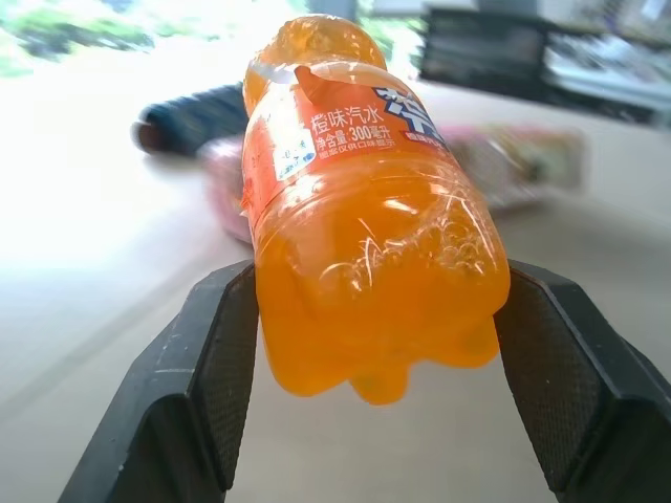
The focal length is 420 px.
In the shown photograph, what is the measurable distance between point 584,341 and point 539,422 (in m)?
0.020

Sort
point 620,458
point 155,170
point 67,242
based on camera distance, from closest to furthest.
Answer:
1. point 620,458
2. point 67,242
3. point 155,170

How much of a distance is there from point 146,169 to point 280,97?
25.6 cm

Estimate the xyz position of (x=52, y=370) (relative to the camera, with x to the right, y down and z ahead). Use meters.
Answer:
(-0.114, 0.047, 0.165)

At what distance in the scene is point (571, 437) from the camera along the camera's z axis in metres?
0.066

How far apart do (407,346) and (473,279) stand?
1.9 centimetres

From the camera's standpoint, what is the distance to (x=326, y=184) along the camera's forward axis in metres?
0.089

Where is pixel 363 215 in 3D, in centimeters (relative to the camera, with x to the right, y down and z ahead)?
(0.5, -0.8, 8.2)

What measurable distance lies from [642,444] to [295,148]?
8.9 cm

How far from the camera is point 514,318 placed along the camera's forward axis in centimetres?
8.6

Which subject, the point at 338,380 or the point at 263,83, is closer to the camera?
the point at 338,380

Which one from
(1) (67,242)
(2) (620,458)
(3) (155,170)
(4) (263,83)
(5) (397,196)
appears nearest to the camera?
(2) (620,458)

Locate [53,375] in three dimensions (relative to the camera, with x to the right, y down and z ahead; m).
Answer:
(-0.112, 0.049, 0.163)

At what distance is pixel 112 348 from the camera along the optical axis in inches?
6.91

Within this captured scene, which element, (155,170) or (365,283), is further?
(155,170)

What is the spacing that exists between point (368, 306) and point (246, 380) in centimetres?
3.1

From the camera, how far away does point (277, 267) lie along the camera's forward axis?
87 mm

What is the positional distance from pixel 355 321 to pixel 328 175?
0.033 metres

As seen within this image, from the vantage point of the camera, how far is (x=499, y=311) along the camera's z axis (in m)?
0.091

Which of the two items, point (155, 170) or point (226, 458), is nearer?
point (226, 458)

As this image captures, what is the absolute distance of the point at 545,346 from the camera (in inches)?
2.91

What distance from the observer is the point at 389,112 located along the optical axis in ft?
0.345

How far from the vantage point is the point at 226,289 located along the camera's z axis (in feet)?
0.274
